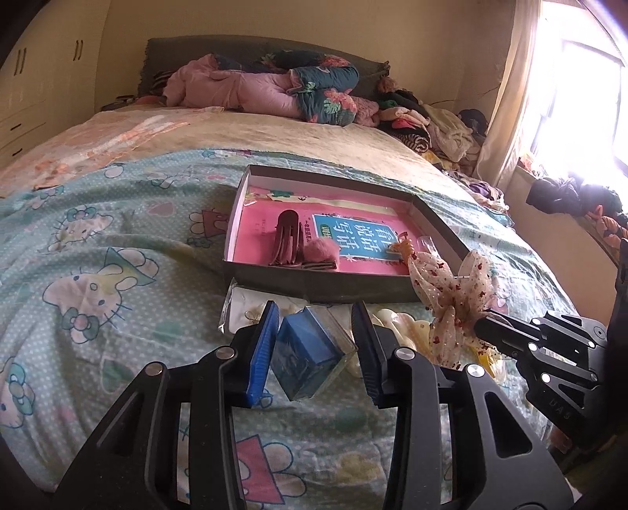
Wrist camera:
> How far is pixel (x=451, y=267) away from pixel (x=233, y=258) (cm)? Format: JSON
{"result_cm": 29.0}
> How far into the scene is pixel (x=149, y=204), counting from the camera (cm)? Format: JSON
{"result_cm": 26.5}
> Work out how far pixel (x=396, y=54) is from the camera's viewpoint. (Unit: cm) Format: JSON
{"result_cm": 165.9}
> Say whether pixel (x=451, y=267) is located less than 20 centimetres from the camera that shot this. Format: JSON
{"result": false}
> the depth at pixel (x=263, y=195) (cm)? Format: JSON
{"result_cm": 34.9}
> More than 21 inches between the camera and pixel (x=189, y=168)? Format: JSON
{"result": false}
